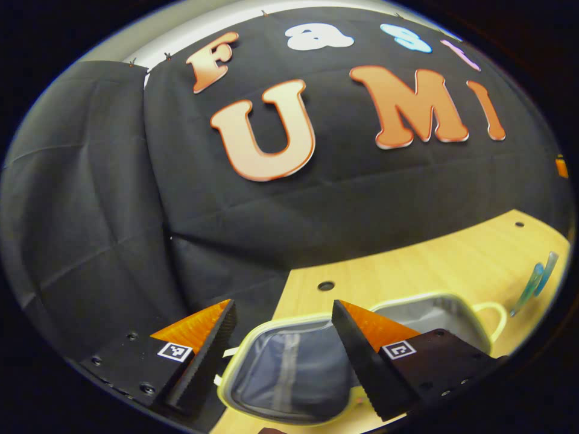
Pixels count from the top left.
Q1. What's the camera-distance offset of the spot at (368,257) beyond the spot at (407,308)?
A: 66.6 centimeters B: 34.9 centimeters
A1. B

Q2. From the spot at (368,257), how far is the spot at (240,184)?
A: 32.8 centimeters B: 55.1 centimeters
A2. B

Q3. What's the 3D distance the spot at (403,346) to the spot at (364,313)?
A: 2.6 centimeters B: 11.0 centimeters C: 5.4 centimeters D: 1.3 centimeters
A3. C

Q4. Along the camera's optical axis, how much farther is the spot at (223,291) than the spot at (275,155)?
A: 54.7 centimeters B: 14.8 centimeters C: 7.7 centimeters D: 28.5 centimeters
A4. B

Q5. Is the spot at (364,313) more distant from the camera than 5 centimeters?
A: No B: Yes
A5. B

Q6. Depth estimate for the spot at (240,184), please.
A: 125.7 centimeters B: 529.6 centimeters C: 61.3 centimeters D: 258.0 centimeters
A6. C

Q7. What's the z-distance of the spot at (403,346) from the camera?
A: 6.0 centimeters B: 8.8 centimeters C: 12.9 centimeters D: 4.1 centimeters
A7. A

